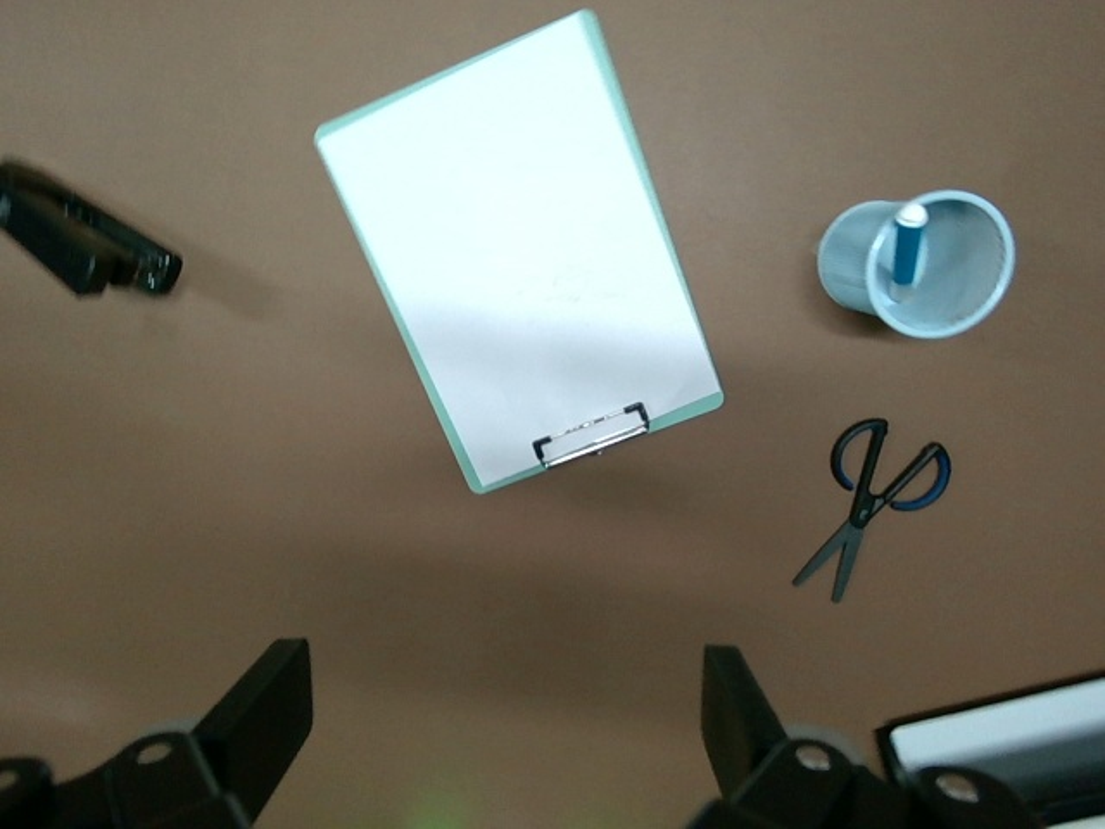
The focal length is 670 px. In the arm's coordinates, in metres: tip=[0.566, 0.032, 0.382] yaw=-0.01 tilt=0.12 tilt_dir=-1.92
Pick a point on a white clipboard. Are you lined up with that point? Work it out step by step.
White clipboard: pixel (518, 253)
Going straight down, the gripper lands at: (557, 383)
Error right in the picture: about -0.028 m
Error up in the picture: about 0.103 m
Picture right, in the arm's axes = (cos(yaw), sin(yaw)) = (cos(-0.01), sin(-0.01)) = (1.000, -0.010)
Picture up, in the arm's axes = (-sin(yaw), cos(yaw)) = (0.010, 1.000)
Move = error right * picture right + error up * picture up = -0.028 * (1.000, -0.010) + 0.103 * (0.010, 1.000) = (-0.027, 0.103) m
Target = tip + move = (0.566, 0.032) + (-0.027, 0.103) = (0.539, 0.135) m
Distance to move = sqrt((-0.027)^2 + 0.103^2) = 0.106 m
Lined up (within 0.02 m)? 0.106 >= 0.02, so no
